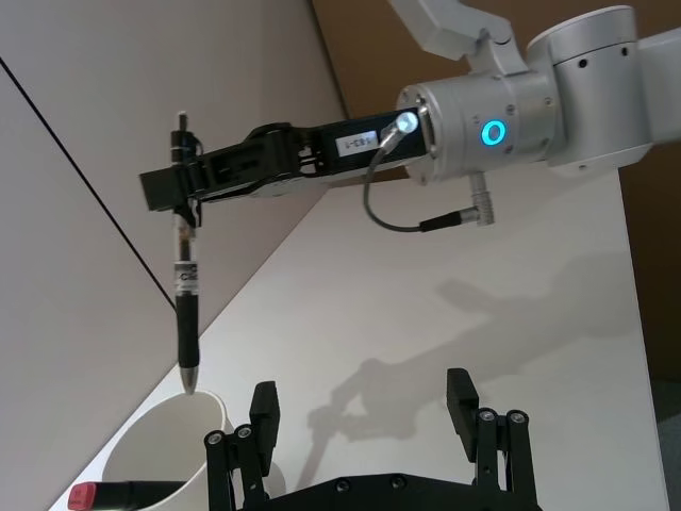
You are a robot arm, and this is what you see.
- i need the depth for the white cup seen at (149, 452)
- 302 mm
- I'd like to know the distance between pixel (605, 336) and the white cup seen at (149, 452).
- 415 mm
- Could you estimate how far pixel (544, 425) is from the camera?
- 343 mm
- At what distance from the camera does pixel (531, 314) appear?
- 452 mm
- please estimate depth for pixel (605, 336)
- 405 mm
